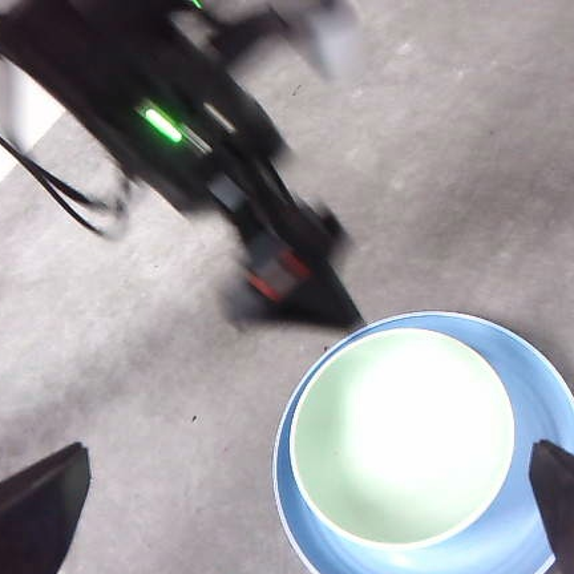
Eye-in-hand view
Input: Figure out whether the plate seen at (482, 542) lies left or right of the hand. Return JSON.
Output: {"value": "right"}
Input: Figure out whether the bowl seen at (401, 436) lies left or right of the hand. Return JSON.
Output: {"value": "right"}
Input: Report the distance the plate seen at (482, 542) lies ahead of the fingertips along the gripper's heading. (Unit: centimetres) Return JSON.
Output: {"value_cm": 18.3}
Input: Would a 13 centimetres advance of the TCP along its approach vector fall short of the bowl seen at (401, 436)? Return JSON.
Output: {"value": true}
